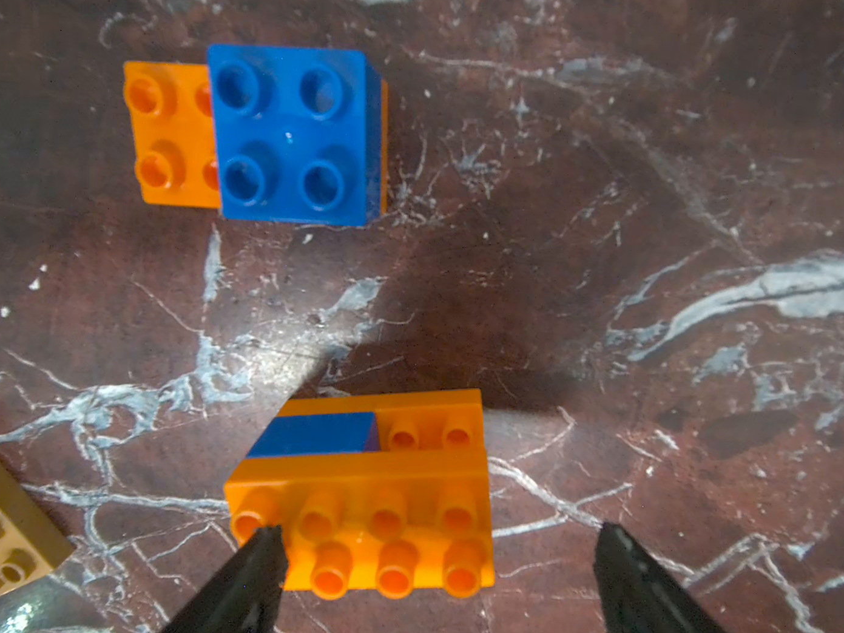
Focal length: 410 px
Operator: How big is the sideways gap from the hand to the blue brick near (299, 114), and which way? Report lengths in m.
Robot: Left by 0.029 meters.
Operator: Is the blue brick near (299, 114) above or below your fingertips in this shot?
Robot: Above.
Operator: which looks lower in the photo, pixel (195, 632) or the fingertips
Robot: Pixel (195, 632).
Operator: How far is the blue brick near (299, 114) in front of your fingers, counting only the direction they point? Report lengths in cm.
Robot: 2.8 centimeters.
